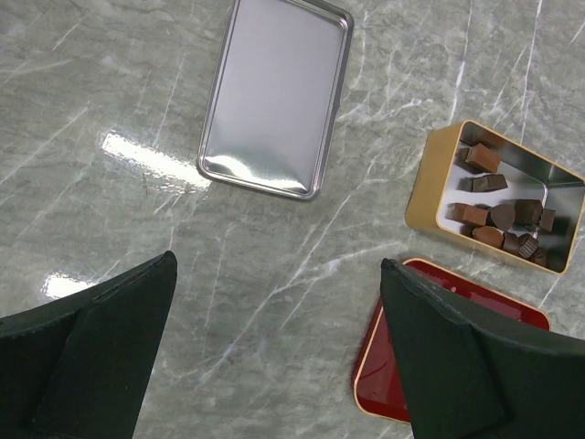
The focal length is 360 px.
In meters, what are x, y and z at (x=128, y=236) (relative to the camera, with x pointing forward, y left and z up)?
(0.308, 0.141, -0.013)

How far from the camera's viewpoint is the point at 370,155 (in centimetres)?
37.6

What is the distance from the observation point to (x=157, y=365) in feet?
1.042

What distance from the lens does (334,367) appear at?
369mm

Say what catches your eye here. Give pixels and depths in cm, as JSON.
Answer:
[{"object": "red lid", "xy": [388, 384], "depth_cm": 38.4}]

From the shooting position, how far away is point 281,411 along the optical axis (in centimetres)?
35.3

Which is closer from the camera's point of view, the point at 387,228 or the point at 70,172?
the point at 70,172

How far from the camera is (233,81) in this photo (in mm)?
332

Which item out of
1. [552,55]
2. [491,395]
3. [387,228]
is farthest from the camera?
[552,55]

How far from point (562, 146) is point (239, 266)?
1.451 feet

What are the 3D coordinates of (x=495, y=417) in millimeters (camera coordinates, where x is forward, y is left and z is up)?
(67, -39, -37)

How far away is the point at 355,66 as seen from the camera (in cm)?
36.9

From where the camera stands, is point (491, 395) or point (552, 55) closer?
point (491, 395)

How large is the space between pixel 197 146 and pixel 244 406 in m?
0.249

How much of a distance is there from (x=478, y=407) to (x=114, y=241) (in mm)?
301

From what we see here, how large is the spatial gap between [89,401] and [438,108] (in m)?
0.417

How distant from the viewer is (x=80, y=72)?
294 mm

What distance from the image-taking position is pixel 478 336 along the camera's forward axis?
0.238 ft
